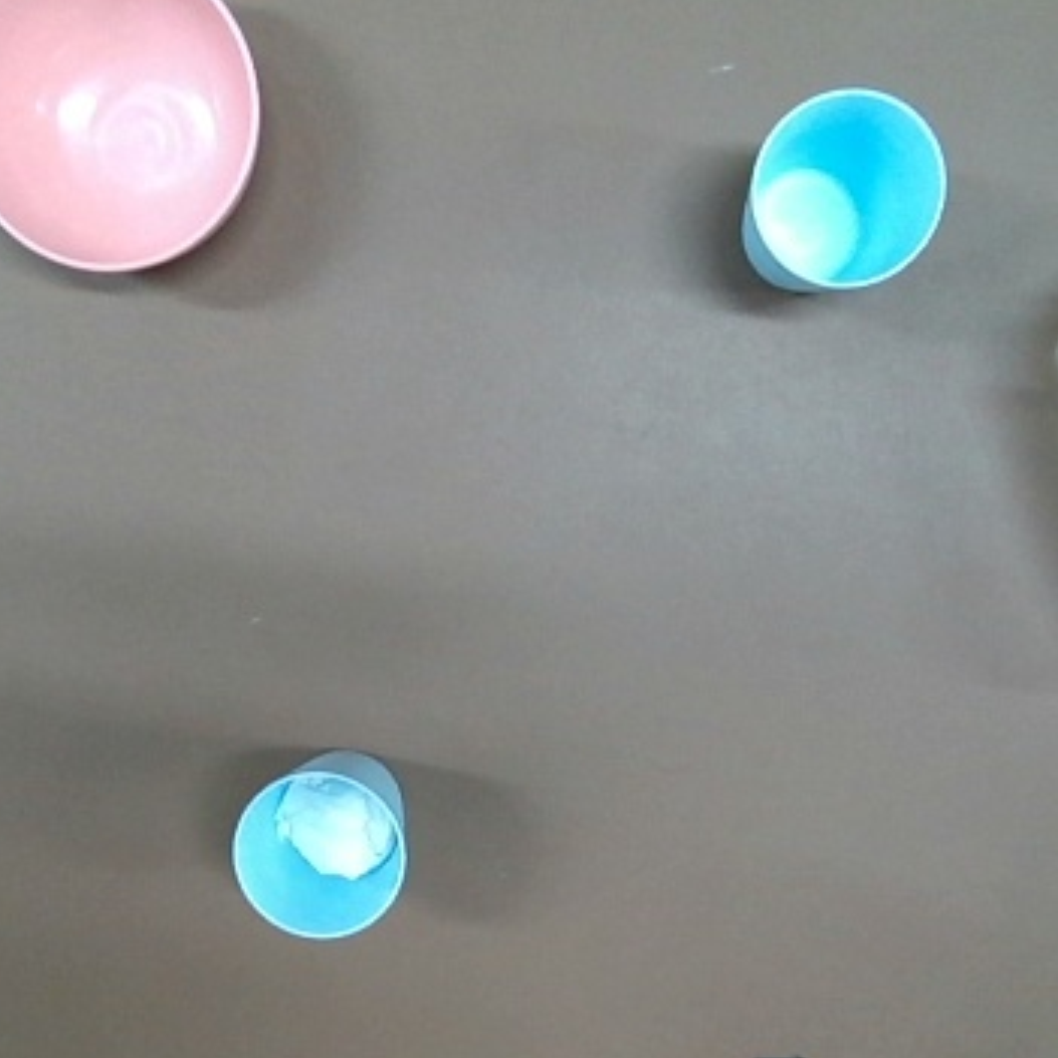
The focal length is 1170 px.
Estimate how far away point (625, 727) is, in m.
0.578
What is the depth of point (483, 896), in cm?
59.6
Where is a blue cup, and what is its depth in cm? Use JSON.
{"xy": [848, 179], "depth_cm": 51.8}
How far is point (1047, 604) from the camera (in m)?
0.558
